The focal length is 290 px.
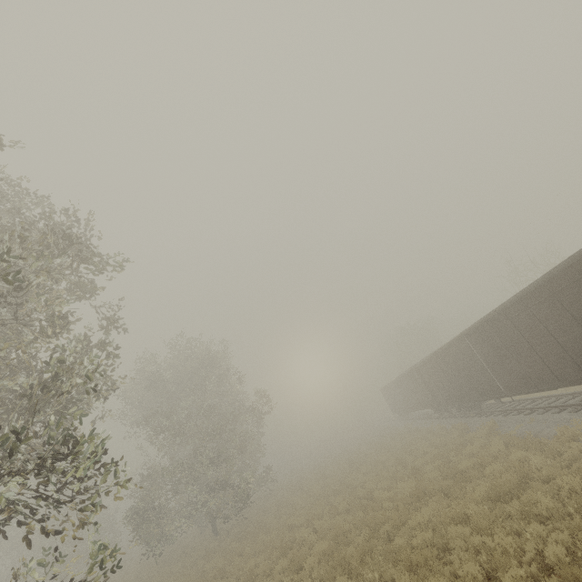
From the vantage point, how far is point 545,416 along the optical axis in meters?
13.2

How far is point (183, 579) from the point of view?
595 inches

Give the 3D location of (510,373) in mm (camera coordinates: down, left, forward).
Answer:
(3911, -10436, 13828)

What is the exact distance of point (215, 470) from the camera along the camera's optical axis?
21.7 m

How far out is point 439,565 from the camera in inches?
281

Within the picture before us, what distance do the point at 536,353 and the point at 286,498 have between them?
73.8ft

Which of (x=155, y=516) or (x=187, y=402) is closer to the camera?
(x=155, y=516)

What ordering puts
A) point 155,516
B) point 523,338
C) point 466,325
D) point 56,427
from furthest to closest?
point 466,325 → point 155,516 → point 523,338 → point 56,427

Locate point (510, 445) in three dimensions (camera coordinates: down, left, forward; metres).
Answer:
(7.08, -10.09, 13.37)

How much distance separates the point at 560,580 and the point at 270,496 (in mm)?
29281

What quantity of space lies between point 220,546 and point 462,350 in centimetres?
1993

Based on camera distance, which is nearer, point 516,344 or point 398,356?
point 516,344

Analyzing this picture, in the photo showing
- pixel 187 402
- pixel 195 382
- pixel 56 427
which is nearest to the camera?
pixel 56 427

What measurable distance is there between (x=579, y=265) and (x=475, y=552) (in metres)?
8.53

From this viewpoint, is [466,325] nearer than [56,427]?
No

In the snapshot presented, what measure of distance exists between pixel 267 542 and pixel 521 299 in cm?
1599

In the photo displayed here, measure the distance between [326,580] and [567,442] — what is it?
30.7 feet

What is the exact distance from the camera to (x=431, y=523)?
9.50m

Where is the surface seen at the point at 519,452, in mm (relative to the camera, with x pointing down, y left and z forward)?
(5989, -8486, 10797)

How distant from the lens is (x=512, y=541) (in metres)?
6.25

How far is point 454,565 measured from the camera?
23.6ft
